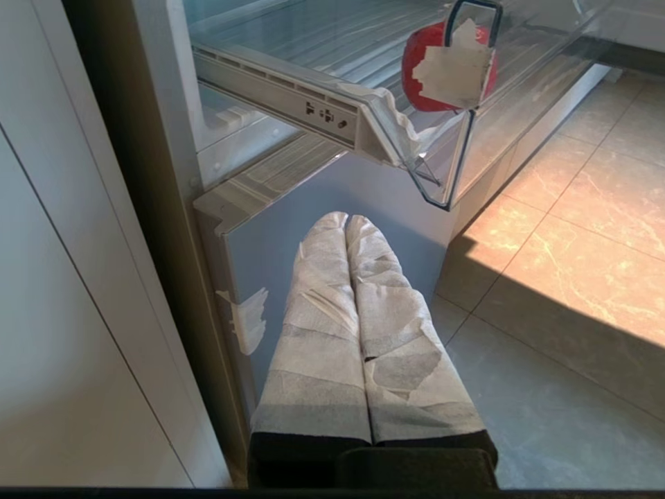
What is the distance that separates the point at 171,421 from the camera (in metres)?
0.612

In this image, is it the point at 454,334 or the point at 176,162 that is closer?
the point at 176,162

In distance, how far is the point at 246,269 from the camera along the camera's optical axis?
1.426 ft

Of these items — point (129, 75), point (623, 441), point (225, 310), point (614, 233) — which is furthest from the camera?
point (614, 233)

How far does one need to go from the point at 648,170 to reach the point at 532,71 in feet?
5.719

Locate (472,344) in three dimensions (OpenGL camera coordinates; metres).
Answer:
(0.378, -0.260, -1.262)

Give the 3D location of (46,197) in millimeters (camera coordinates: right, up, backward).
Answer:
(-215, 39, -326)

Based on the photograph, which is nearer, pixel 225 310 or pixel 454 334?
pixel 225 310

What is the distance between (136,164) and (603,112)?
2.368 metres

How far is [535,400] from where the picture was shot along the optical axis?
114.8 cm

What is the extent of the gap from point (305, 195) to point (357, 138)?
0.127 metres

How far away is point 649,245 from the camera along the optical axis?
156.1 cm

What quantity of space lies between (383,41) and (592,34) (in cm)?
27.6

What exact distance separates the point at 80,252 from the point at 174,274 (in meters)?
0.128

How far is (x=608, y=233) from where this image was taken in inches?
62.99

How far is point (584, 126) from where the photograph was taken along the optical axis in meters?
2.104

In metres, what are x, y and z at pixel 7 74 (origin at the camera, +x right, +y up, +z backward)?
(-0.203, 0.110, -0.271)

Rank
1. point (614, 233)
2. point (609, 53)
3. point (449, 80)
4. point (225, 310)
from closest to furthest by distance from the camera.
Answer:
point (449, 80) → point (225, 310) → point (609, 53) → point (614, 233)

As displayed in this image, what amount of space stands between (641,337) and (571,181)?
72.4 cm

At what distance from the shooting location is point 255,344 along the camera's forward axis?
0.525 metres

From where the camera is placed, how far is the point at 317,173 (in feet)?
1.518

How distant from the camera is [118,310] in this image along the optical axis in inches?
17.29

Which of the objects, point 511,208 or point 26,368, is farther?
point 511,208
